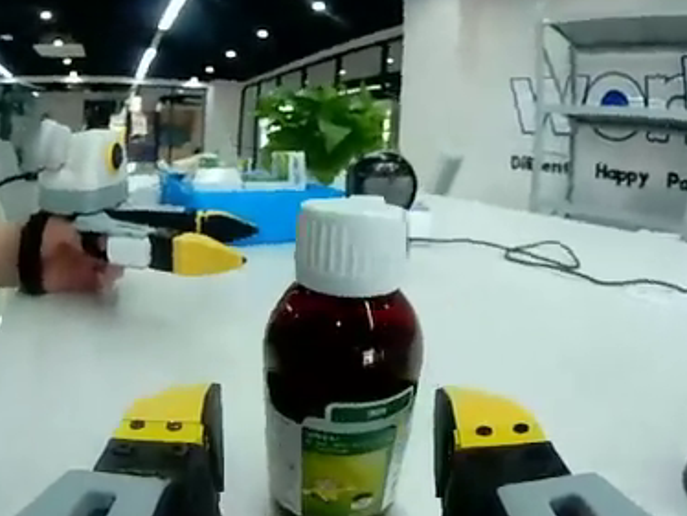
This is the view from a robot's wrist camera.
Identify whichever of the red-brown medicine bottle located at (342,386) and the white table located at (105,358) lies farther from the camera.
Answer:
white table
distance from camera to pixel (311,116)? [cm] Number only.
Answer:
77.0
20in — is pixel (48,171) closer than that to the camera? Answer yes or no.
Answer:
yes
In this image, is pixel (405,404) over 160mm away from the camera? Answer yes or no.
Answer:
no
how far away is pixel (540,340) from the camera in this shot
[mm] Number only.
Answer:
280
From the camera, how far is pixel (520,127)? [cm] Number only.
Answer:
254.9
